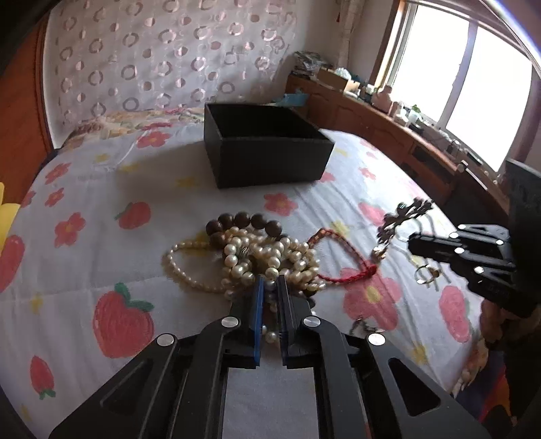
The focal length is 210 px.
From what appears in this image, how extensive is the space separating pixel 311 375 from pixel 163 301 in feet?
0.36

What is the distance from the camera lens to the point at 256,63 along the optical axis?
5.021 ft

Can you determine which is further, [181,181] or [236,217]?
[181,181]

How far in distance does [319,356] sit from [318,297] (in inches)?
3.48

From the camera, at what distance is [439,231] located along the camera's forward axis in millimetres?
254

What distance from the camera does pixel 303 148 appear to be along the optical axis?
20.3cm

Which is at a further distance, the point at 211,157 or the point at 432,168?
the point at 432,168

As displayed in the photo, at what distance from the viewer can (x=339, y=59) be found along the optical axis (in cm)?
145.4

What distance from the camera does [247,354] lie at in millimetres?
63

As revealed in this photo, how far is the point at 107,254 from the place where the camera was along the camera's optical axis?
129 mm

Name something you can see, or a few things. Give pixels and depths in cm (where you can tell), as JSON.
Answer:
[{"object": "open black box", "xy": [266, 158], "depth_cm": 19.7}, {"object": "pearl necklace", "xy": [256, 263]}, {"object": "small ring", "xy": [425, 273]}, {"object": "bed", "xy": [101, 209], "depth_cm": 15.6}]

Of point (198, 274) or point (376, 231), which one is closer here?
point (198, 274)

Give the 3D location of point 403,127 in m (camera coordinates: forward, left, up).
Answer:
(1.084, -0.913, 0.705)

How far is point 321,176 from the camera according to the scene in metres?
0.27

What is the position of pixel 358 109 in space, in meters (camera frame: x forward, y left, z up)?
(1.271, -0.664, 0.900)

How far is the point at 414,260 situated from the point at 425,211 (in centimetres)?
9.0

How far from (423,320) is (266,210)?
19.0cm

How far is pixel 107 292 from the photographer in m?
0.11
